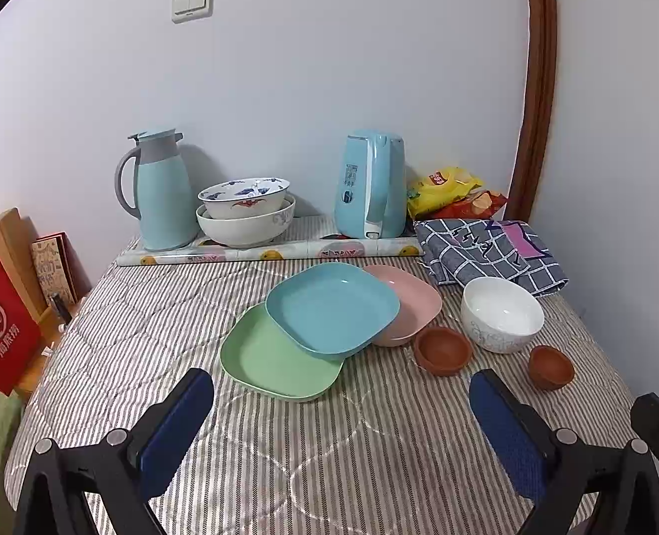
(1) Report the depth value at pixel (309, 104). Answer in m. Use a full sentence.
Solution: By my estimate, pixel (309, 104) is 0.581 m from the camera.
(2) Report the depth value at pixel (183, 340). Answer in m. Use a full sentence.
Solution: By my estimate, pixel (183, 340) is 0.377 m from the camera.
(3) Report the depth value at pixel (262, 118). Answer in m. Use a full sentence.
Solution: By my estimate, pixel (262, 118) is 0.586 m from the camera.
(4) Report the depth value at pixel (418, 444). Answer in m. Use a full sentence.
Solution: By my estimate, pixel (418, 444) is 0.261 m from the camera.
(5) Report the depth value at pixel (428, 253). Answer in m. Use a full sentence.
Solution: By my estimate, pixel (428, 253) is 0.508 m from the camera.
